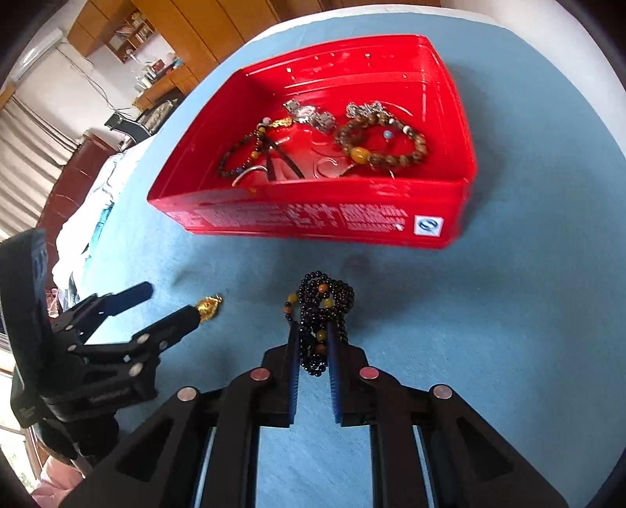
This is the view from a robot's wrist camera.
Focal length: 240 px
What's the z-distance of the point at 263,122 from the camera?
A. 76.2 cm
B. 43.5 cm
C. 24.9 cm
C

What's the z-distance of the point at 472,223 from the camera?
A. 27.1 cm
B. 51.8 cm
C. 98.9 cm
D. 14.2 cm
D

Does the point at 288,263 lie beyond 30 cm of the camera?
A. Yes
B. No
B

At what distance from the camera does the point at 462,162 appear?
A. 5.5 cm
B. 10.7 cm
B

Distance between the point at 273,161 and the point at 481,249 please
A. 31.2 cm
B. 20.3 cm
B

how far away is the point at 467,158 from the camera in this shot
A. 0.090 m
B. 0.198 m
A

